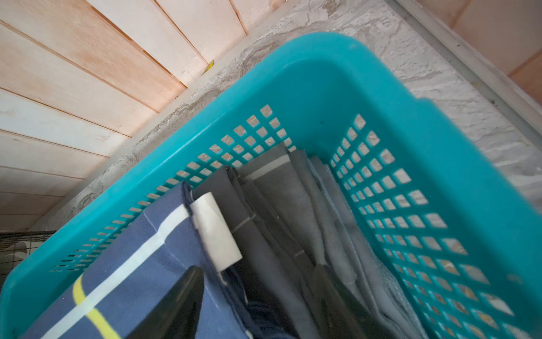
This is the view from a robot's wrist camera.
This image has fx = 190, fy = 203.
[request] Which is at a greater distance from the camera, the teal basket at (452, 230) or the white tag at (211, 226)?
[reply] The white tag
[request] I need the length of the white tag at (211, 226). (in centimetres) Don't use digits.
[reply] Four centimetres
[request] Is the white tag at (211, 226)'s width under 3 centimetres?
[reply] Yes
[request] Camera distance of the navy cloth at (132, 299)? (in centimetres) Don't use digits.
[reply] Twelve centimetres
